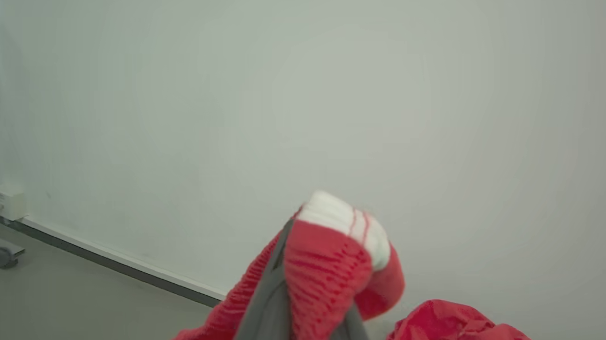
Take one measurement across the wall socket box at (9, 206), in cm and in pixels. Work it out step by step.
Actual span ≈ 11.5 cm
Endpoints: (9, 184), (9, 220)
Apparent span = 220 - 184 = 36 px
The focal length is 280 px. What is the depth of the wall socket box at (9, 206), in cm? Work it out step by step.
Distance from the camera = focal length * actual span / apparent span = 280 * 11.5 / 36 = 89.4 cm
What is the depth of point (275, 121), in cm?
60.6
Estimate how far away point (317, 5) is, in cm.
51.6
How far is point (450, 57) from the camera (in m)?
0.496
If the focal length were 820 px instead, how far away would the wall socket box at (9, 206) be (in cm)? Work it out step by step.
Distance from the camera = focal length * actual span / apparent span = 820 * 11.5 / 36 = 261.9 cm
